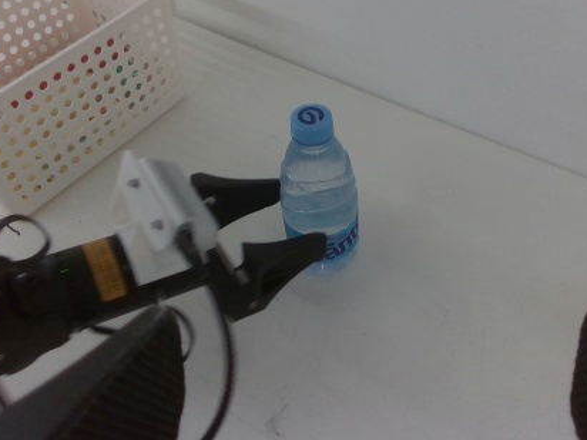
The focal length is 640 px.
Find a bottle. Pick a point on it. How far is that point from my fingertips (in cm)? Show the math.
Where the fingertips would meet: at (379, 354), depth ≈ 11.9 cm
Bottle: at (319, 191), depth ≈ 49.9 cm
Forward = object depth − fingertip depth = 49.9 − 11.9 = 38.0 cm
Right of the fingertips ≈ -2.5 cm
Down from the fingertips ≈ -2.5 cm
Total distance = √(forward² + right² + down²) = √(38.0² + (-2.5)² + (-2.5)²) = 38.2 cm
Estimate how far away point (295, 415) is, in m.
0.495
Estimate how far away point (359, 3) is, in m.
0.674
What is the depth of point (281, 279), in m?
0.472
